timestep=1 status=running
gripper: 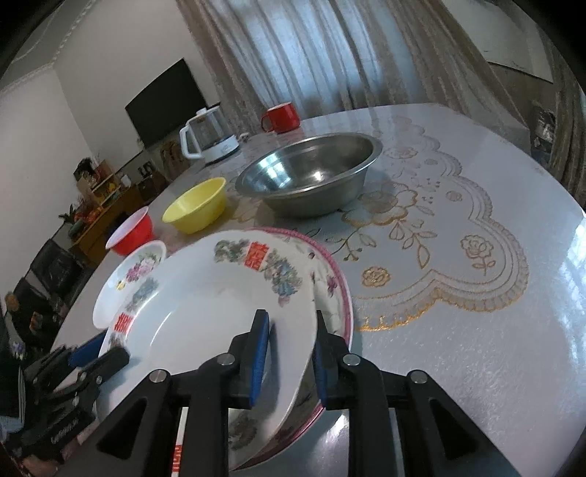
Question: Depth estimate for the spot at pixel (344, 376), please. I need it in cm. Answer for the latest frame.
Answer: about 7.2cm

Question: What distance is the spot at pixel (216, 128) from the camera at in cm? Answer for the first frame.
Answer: about 59.3cm

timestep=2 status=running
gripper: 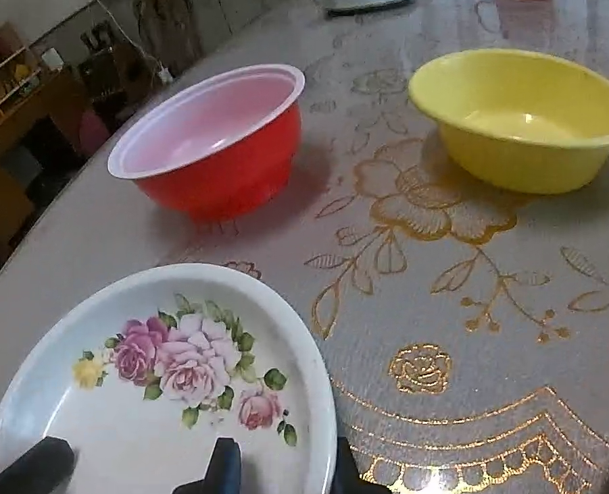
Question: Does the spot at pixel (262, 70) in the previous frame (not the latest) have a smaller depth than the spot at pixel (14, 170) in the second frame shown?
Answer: yep

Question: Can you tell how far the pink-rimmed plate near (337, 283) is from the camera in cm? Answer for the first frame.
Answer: about 13.9cm

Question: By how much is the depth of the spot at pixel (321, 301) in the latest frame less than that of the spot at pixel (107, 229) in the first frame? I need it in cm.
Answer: 193.6cm

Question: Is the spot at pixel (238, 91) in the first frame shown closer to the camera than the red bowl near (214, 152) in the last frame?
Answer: nope

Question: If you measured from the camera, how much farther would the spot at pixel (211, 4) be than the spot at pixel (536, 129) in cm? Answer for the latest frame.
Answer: about 165.6cm

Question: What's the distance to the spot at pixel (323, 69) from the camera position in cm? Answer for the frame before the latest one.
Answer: about 124.3cm

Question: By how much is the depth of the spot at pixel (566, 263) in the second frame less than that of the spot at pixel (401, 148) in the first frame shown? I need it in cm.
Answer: 15.6cm

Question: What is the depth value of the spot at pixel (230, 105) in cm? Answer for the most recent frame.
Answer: about 27.4cm

